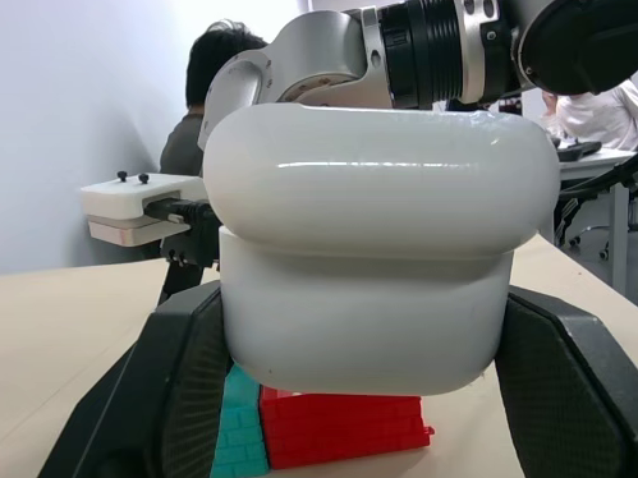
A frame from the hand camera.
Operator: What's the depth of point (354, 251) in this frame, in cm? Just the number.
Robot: 7.7
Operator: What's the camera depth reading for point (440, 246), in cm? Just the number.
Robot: 7.5
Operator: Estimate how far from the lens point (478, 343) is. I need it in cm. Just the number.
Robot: 8.3
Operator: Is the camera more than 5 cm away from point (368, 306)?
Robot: yes
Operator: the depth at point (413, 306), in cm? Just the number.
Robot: 8.1
